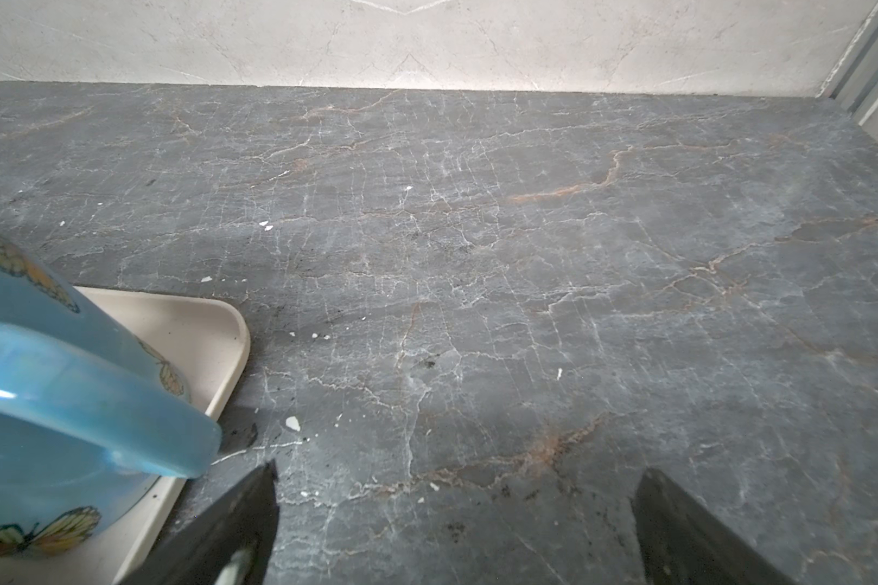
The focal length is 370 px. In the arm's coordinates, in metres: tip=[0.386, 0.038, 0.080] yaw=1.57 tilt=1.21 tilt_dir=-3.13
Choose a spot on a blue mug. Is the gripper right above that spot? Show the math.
Blue mug: pixel (45, 387)
Going straight down, the gripper lands at: (468, 536)
Offset right in the picture: about -0.106 m
Offset up in the picture: about 0.015 m
Picture right, in the arm's axes = (cos(yaw), sin(yaw)) = (cos(1.57), sin(1.57)) = (0.001, 1.000)
Picture up, in the arm's axes = (-sin(yaw), cos(yaw)) = (-1.000, 0.001)
Move = offset right * picture right + offset up * picture up = -0.106 * (0.001, 1.000) + 0.015 * (-1.000, 0.001) = (-0.015, -0.106) m
Goal = tip + move = (0.386, 0.038) + (-0.015, -0.106) = (0.371, -0.068) m
Distance to move = sqrt((-0.015)^2 + (-0.106)^2) = 0.107 m
Lined up (within 0.02 m)? 0.107 >= 0.02, so no
